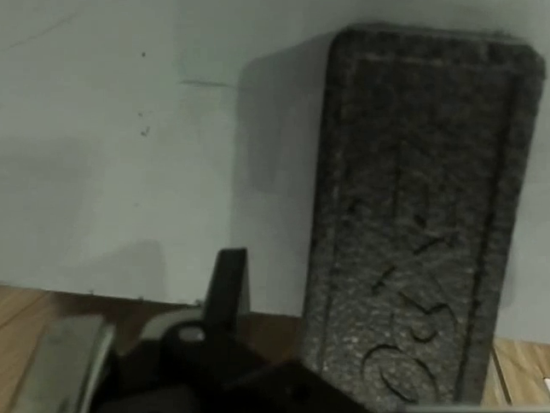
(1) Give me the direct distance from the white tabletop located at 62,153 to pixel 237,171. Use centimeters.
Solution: Close to 5.7 centimeters.
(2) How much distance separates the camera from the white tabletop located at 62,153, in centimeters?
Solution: About 20.1 centimeters.
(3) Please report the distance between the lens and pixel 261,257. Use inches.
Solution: Pixel 261,257 sits about 7.6 inches away.
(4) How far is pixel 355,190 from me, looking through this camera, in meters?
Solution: Estimated at 0.167 meters.
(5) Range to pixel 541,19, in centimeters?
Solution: I'd say 16.2 centimeters.
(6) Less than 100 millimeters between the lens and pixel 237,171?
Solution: no
